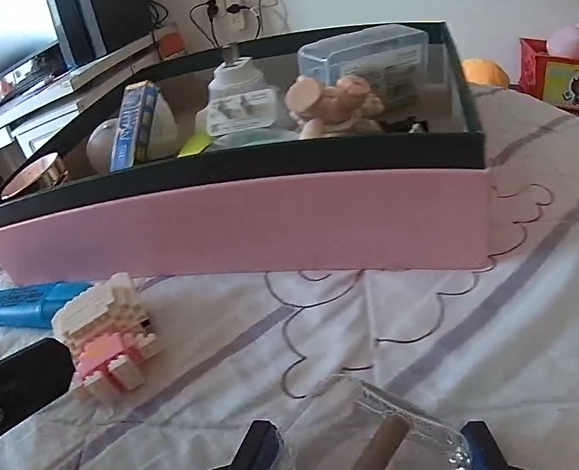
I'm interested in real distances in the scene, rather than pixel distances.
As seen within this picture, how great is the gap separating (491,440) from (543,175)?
0.166m

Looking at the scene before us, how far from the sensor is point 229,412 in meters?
0.135

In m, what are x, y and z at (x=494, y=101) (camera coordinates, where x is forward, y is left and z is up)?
(0.290, -0.147, 0.108)

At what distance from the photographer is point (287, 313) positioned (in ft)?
0.540

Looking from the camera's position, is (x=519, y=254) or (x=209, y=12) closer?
(x=519, y=254)

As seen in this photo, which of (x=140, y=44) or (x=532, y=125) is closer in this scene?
(x=532, y=125)

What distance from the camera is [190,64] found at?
37.6 centimetres

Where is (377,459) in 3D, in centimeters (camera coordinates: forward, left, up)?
(9.7, -2.1, -5.7)

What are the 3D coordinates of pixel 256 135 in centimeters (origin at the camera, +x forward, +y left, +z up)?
(22.7, 1.8, 5.3)

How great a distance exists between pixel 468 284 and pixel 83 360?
15.3 centimetres

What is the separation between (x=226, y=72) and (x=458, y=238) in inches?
7.85

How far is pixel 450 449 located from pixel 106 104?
36.2cm

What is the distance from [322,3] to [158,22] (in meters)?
0.564

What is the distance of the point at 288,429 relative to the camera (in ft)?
0.407

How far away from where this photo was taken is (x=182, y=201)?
0.175 metres

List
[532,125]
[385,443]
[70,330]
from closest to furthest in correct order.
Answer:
1. [385,443]
2. [70,330]
3. [532,125]

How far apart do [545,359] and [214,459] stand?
0.369 ft

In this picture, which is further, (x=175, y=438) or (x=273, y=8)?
(x=273, y=8)

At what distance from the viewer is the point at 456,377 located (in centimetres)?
12.3

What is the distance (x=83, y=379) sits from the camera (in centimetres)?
14.5

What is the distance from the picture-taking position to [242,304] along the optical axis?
0.176 metres

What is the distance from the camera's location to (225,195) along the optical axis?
6.62 inches

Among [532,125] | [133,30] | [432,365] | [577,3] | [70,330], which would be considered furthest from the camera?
[133,30]
